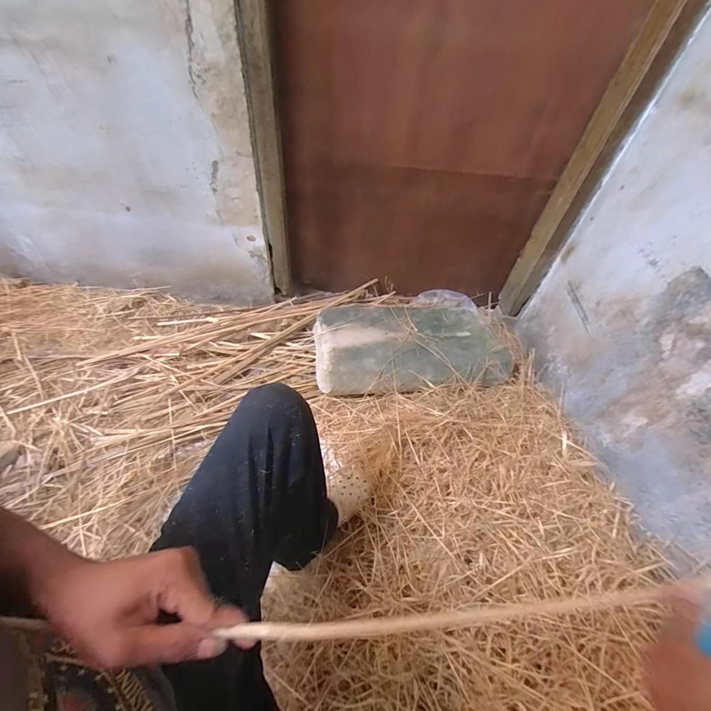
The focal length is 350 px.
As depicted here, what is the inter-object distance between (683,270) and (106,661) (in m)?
0.983

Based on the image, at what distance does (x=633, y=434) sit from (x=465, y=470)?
0.370m

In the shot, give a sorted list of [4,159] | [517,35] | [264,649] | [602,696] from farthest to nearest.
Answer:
[4,159] > [517,35] > [264,649] > [602,696]

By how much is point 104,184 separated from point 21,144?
0.191 meters

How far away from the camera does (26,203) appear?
1.036m

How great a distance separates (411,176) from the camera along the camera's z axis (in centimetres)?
107.1

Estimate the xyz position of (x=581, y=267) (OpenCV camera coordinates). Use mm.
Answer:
(642, -250, 983)

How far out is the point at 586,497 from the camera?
0.773m

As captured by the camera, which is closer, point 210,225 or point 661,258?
point 661,258

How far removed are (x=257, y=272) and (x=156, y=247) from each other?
33.5cm

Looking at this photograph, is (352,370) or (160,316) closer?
(352,370)

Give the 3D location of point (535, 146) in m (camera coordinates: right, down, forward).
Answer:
(0.508, -0.590, 0.978)

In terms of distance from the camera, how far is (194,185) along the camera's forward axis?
3.223 ft

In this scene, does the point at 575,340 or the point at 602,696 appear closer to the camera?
the point at 602,696

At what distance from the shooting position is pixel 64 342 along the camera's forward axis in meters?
1.122

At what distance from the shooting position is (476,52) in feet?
2.734

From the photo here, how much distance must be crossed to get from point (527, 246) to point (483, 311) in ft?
0.963

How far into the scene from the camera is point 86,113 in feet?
2.809

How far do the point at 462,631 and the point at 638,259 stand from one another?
33.72 inches

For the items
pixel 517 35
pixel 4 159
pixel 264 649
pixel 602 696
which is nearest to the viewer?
pixel 602 696

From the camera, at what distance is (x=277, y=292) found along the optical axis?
4.239 feet

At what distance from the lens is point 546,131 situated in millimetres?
947

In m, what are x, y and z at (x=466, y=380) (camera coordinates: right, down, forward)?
(0.329, 0.075, 1.027)
